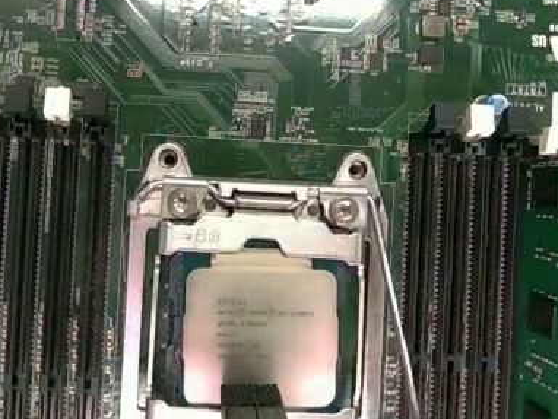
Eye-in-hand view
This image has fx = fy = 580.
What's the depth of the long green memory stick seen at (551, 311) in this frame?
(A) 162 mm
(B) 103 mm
(A)
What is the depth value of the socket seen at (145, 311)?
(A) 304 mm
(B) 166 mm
(B)
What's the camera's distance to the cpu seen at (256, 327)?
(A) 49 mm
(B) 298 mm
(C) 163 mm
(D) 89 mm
(C)
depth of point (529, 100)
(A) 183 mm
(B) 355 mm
(A)
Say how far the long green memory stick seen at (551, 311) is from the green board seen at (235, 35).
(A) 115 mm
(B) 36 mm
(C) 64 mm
(A)
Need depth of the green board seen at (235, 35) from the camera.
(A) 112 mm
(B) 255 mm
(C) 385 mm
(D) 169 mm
(D)
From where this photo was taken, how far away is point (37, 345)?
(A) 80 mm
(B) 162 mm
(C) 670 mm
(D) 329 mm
(B)
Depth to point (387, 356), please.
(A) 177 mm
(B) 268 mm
(A)
